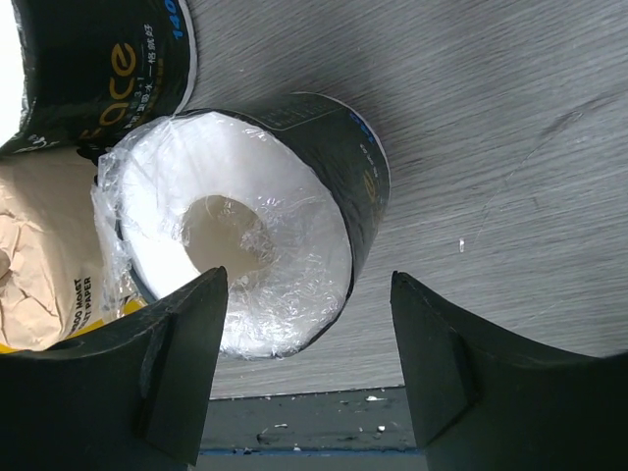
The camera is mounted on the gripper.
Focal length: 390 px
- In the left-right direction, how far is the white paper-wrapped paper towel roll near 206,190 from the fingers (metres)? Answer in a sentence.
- The horizontal offset in the image from the tool tip to the white paper-wrapped paper towel roll near 206,190 is 0.036 metres left.
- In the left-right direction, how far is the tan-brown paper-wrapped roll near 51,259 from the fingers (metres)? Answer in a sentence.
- The horizontal offset in the image from the tool tip to the tan-brown paper-wrapped roll near 51,259 is 0.111 metres left.
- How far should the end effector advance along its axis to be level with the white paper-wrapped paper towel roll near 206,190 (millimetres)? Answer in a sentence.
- Along the tool axis, the white paper-wrapped paper towel roll near 206,190 sits beyond the tool tip by 16 millimetres.
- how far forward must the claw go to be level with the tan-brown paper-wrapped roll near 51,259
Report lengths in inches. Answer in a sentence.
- The gripper's remaining advance to be level with the tan-brown paper-wrapped roll near 51,259 is 0.6 inches.
